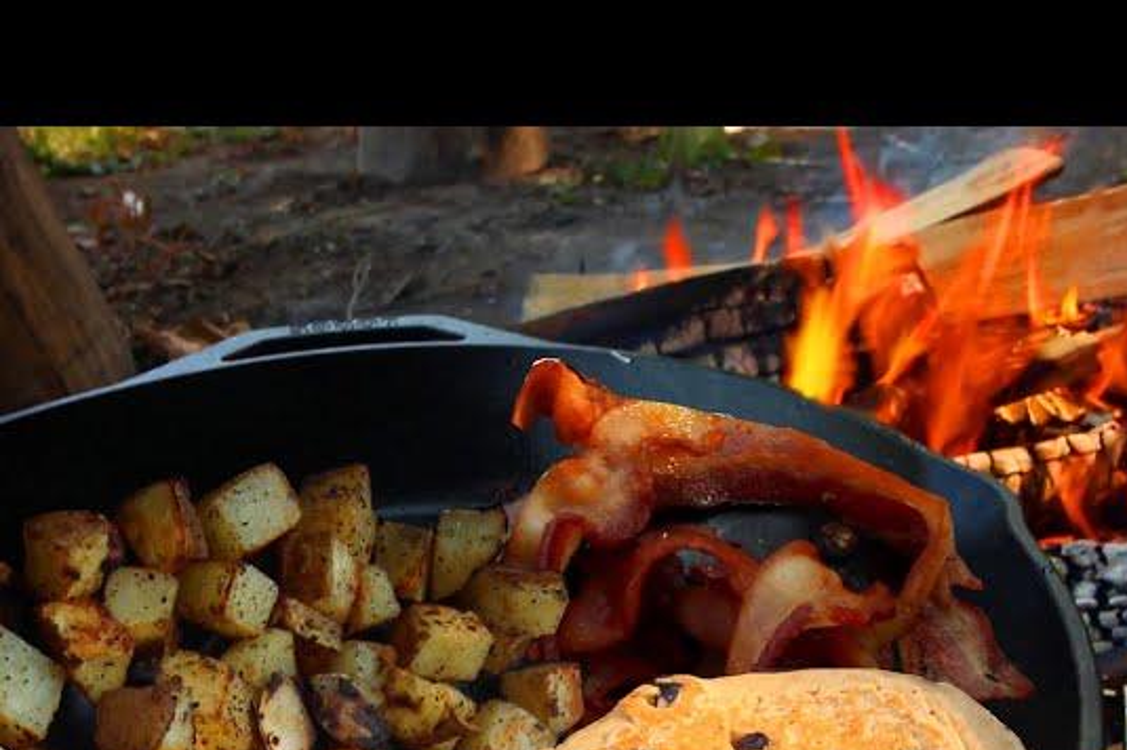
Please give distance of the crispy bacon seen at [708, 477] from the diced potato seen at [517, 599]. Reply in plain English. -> Close to 0.062 meters.
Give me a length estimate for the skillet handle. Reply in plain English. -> About 0.125 meters.
